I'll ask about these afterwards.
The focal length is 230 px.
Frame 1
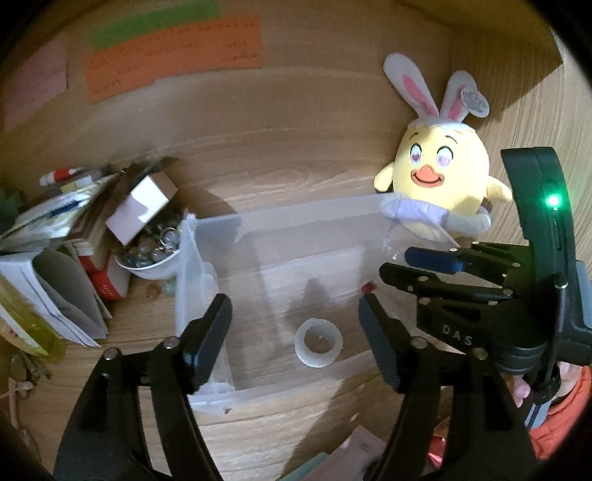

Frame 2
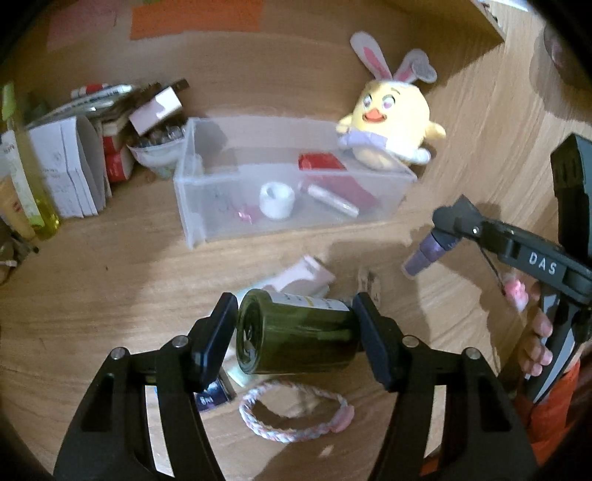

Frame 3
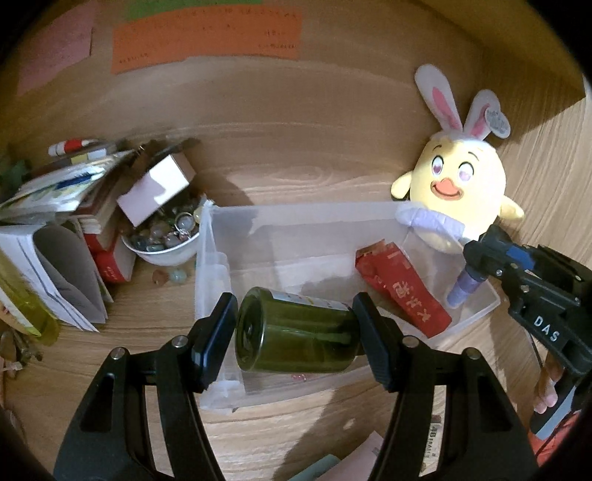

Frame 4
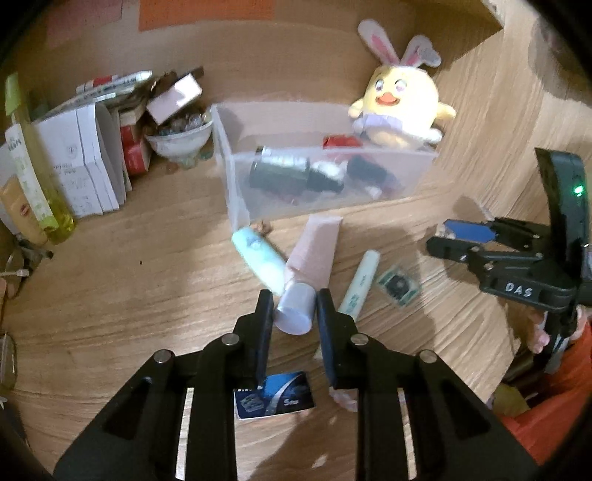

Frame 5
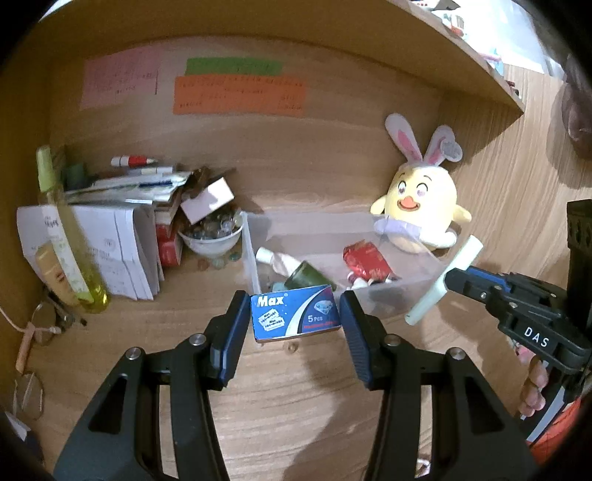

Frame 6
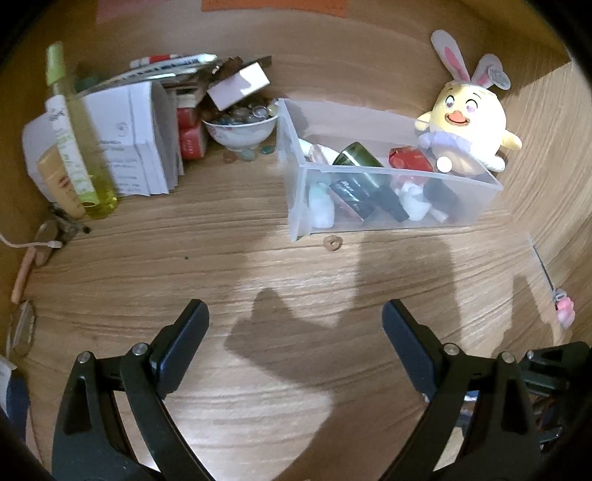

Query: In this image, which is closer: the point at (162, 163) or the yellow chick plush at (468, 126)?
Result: point at (162, 163)
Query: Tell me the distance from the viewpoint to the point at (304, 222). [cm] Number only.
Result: 19.0
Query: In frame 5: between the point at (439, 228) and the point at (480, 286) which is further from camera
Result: point at (439, 228)
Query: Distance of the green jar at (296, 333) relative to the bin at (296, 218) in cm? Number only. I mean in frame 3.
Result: 14.7
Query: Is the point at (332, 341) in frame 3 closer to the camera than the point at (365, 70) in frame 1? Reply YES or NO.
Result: YES.
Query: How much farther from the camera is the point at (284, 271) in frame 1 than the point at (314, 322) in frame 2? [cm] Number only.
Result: 16.7
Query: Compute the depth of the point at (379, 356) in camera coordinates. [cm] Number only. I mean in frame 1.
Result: 7.7
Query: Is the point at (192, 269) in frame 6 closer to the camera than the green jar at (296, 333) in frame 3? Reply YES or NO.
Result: NO.
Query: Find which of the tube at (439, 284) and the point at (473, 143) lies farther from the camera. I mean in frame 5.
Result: point at (473, 143)
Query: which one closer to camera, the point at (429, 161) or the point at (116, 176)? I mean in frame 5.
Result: point at (116, 176)
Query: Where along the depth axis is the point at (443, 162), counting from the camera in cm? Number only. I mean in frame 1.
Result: 22.8
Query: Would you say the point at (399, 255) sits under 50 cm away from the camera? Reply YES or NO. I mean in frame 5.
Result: YES.
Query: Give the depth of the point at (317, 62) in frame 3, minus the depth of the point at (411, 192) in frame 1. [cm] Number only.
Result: -7.3
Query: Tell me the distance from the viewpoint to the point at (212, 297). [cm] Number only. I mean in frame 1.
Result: 21.6
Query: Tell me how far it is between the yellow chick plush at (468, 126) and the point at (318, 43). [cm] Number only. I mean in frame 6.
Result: 26.7
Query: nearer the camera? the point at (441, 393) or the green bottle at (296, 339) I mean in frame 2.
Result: green bottle at (296, 339)
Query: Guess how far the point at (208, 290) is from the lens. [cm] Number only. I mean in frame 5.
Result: 28.7
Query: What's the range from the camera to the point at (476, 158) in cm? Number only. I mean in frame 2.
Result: 27.8
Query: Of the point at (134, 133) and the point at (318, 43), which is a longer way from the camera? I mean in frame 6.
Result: point at (318, 43)
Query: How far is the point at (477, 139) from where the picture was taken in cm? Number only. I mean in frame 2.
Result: 26.6
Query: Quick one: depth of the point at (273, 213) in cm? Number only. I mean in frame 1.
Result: 21.9
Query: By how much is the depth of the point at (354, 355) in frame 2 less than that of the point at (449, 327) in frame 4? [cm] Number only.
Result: 6.0
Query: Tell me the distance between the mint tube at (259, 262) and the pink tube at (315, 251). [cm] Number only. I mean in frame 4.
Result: 4.4
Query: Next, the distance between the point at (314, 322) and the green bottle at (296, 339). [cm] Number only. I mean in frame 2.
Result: 1.1
